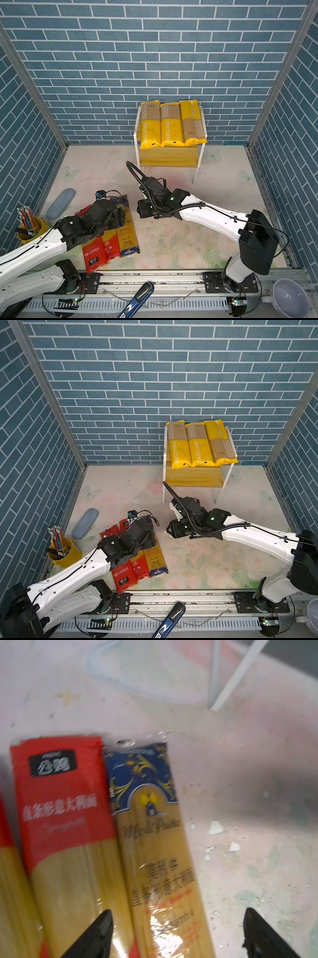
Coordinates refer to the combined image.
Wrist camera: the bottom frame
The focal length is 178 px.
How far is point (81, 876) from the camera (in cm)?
15.4
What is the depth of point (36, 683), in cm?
20.3
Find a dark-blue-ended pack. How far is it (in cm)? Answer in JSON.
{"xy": [155, 846], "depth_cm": 17.7}
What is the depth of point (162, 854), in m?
0.179
